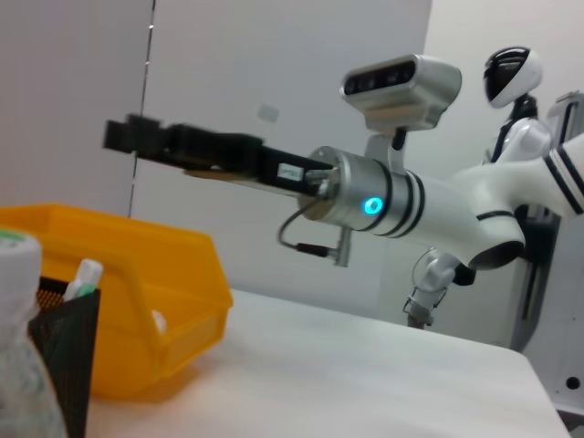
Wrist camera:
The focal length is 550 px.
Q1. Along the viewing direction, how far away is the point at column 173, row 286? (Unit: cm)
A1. 54.5 centimetres

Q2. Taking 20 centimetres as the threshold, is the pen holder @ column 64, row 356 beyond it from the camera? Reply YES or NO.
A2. YES

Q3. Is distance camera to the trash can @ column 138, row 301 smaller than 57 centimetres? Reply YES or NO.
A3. YES

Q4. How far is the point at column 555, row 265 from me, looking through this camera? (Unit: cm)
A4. 191.7 centimetres

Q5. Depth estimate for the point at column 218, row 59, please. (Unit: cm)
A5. 81.7 centimetres

